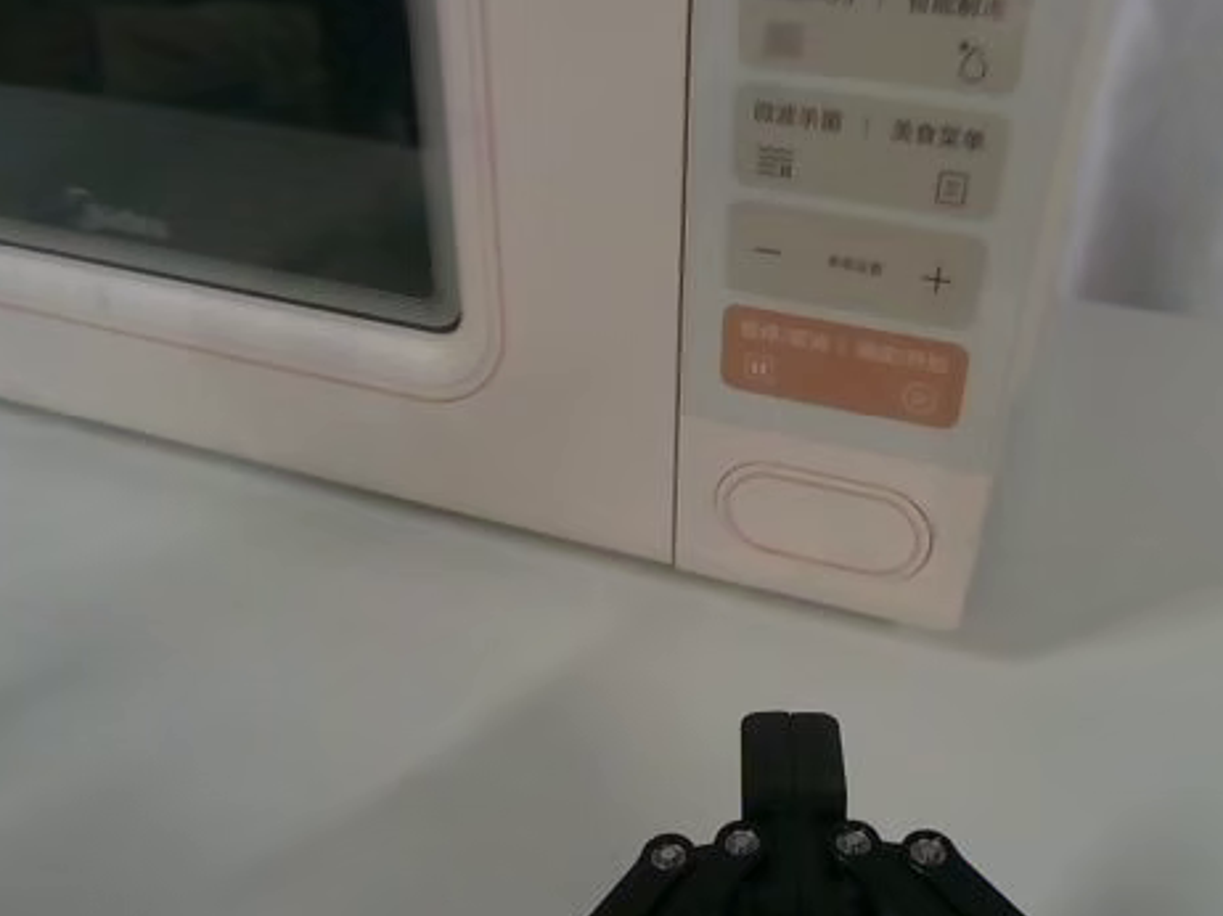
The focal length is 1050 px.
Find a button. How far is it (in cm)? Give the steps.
Pixel: (824, 522)
Edges: (719, 498), (931, 544)
Size in the image = √((931 - 719)² + (544 - 498)²) = 217 px
Actual size ≈ 5.7 cm
Depth = focal length × actual size / size in the image = 1050 × 5.7 / 217 = 27.6 cm
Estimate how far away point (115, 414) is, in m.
0.337
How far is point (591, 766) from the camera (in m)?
0.251
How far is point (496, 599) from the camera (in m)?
0.298
